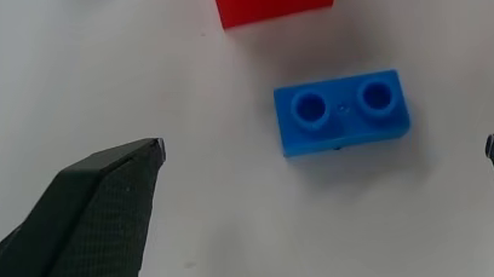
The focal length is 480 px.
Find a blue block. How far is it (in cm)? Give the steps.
Pixel: (332, 114)
Opposite edges: (279, 123), (404, 101)
Size in pixels = sqrt((404 - 279)^2 + (123 - 101)^2) = 127 px
True size: about 3.4 cm
Distance from the camera = focal length * true size / size in pixels = 480 * 3.4 / 127 = 12.9 cm
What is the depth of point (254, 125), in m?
0.14
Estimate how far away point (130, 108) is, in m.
0.14
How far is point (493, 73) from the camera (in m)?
0.14
